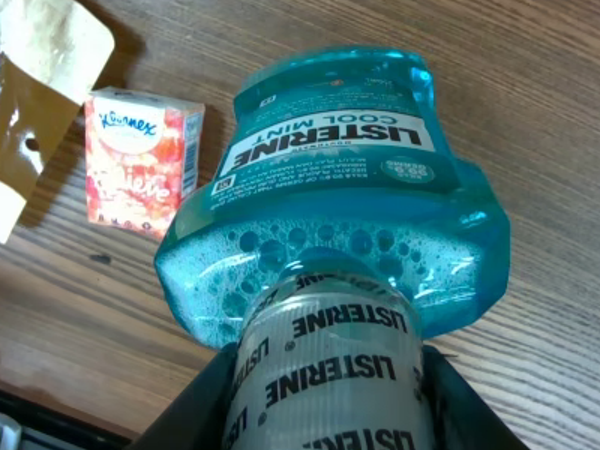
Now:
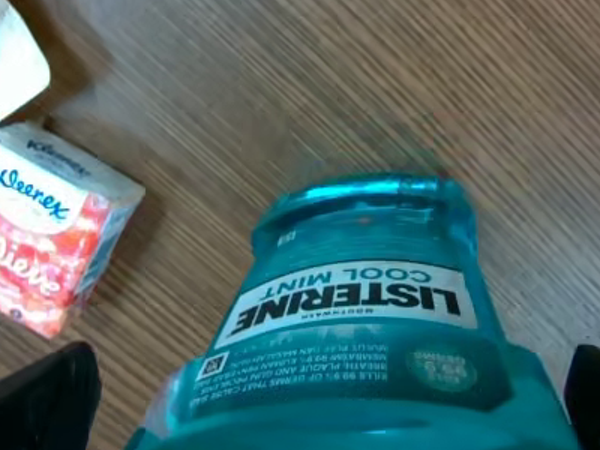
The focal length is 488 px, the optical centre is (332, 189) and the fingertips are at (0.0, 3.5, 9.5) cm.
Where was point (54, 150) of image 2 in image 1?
[133, 94]
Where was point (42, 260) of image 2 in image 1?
[151, 173]
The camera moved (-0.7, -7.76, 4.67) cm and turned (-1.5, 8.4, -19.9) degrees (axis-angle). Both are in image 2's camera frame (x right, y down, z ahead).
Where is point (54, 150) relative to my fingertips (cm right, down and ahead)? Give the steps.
Match in image 1: (133, 94)
Lens distortion: small
Without the rotation = (133, 94) rotated by (1.5, -8.4, 19.9) degrees = (95, -6)
Disparity in y = -6 - 150 = -156 px
Pixels from centre = -6 - 189 = -195 px
Depth = (focal length × move down - pixels from centre × move ahead) / disparity = (488 × (-7.76) - (-195) × 4.67) / (-156) = (-3786.88 - (-910.65)) / (-156) = -2876.23 / (-156) = 18.4 cm
Right of the camera = (x - centre x) × depth / focal length = (54 - 332) × 18.4 / 488 = -10.5 cm
Down from the camera = (y - centre y) × depth / focal length = (150 - 189) × 18.4 / 488 = -1.5 cm
From the fingertips = (right, down, depth) - fingertips = (-10.5, -1.5, 18.4) - (0.0, 3.5, 9.5) = (-10.5, -5.0, 8.9) cm
If I closed now, would that point be between the fingertips? no
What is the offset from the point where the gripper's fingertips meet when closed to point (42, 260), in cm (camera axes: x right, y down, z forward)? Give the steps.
Match in image 1: (151, 173)
Lens distortion: small
Without the rotation = (151, 173) rotated by (1.5, -8.4, 19.9) degrees = (85, 81)
Disparity in y = 81 - 260 = -179 px
Pixels from centre = 81 - 189 = -108 px
Depth = (focal length × move down - pixels from centre × move ahead) / disparity = (488 × (-7.76) - (-108) × 4.67) / (-179) = (-3786.88 - (-504.36)) / (-179) = -3282.52 / (-179) = 18.3 cm
Right of the camera = (x - centre x) × depth / focal length = (42 - 332) × 18.3 / 488 = -10.9 cm
Down from the camera = (y - centre y) × depth / focal length = (260 - 189) × 18.3 / 488 = 2.7 cm
From the fingertips = (right, down, depth) - fingertips = (-10.9, 2.7, 18.3) - (0.0, 3.5, 9.5) = (-10.9, -0.8, 8.8) cm
If I closed now, would that point be between the fingertips? no
